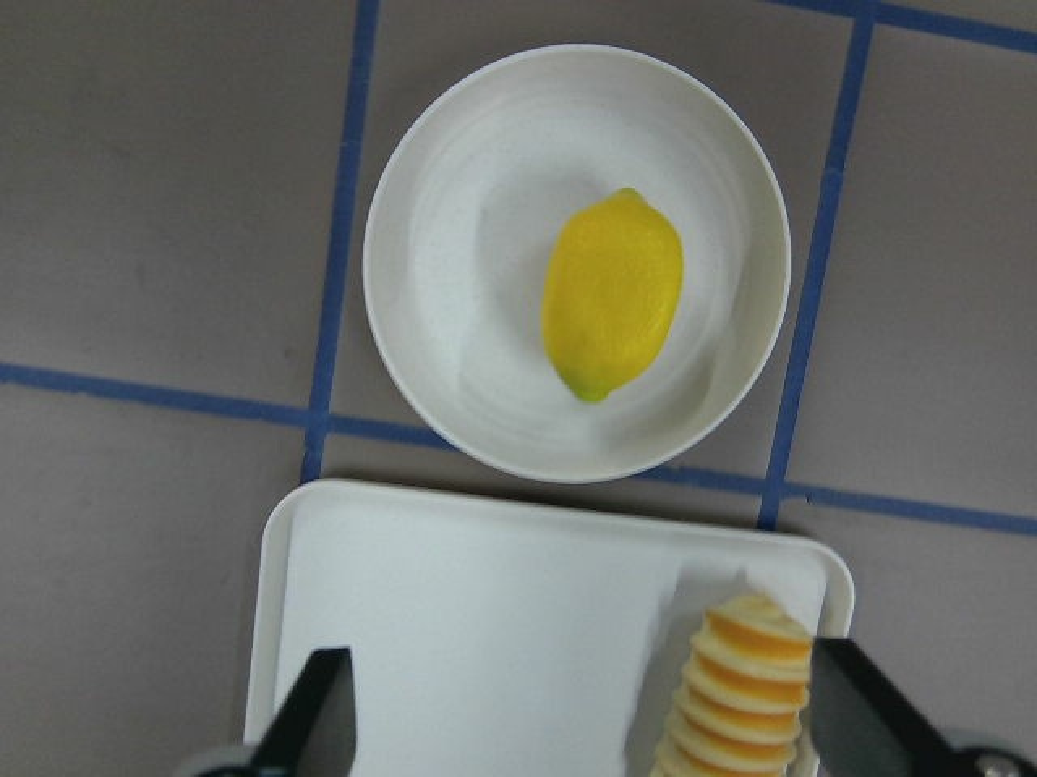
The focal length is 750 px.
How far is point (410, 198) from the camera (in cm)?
35.2
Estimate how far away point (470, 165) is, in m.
0.357
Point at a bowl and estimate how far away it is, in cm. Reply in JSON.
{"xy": [553, 128], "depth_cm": 35.7}
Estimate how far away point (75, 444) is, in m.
0.377
